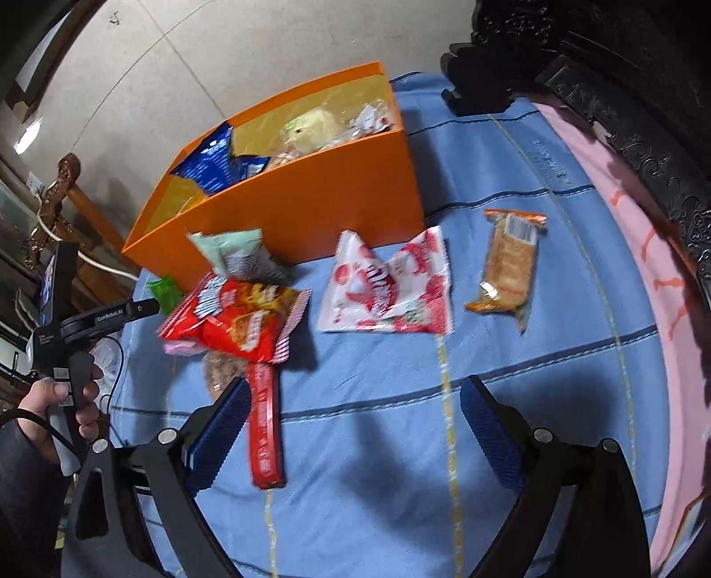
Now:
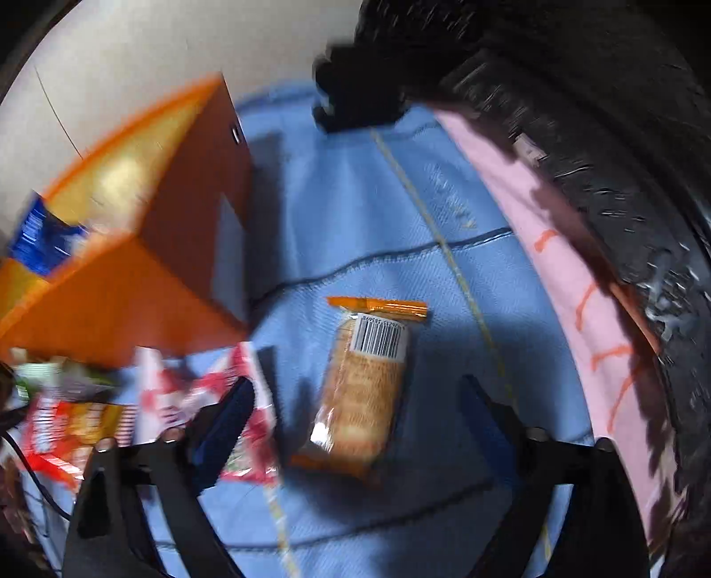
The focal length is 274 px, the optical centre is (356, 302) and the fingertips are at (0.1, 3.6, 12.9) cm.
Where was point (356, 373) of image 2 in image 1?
[509, 247]
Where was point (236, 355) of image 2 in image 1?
[429, 235]
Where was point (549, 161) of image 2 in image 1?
[614, 139]
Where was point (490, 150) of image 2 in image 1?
[577, 133]
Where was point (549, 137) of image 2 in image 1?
[614, 121]
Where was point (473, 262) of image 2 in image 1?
[570, 204]
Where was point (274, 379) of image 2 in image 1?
[447, 260]
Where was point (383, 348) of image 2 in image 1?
[523, 235]
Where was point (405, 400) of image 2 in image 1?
[535, 275]
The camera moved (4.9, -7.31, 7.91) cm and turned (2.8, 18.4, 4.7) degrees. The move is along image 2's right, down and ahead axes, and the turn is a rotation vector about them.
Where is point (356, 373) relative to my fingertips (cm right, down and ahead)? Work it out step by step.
In image 1: (509, 247)
Lens distortion: too large to triangulate
Depth ≈ 12.9 cm
Right of the camera = (x − centre x) × depth ÷ focal length = (356 − 356) × 12.9 ÷ 274 = 0.0 cm
Down from the camera = (y − centre y) × depth ÷ focal length = (373 − 302) × 12.9 ÷ 274 = 3.3 cm
From the fingertips = (right, down, depth) − fingertips = (0.0, 3.3, 12.9) − (0.1, 3.6, 12.9) = (-0.1, -0.3, 0.0) cm
Between the fingers? yes
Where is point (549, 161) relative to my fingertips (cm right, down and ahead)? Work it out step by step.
In image 1: (614, 139)
Lens distortion: too large to triangulate
Depth ≈ 15.7 cm
Right of the camera ≈ 15.3 cm
Down from the camera ≈ -11.2 cm
From the fingertips = (right, down, depth) − fingertips = (15.3, -11.2, 15.7) − (0.1, 3.6, 12.9) = (15.2, -14.8, 2.8) cm
Between the fingers? no
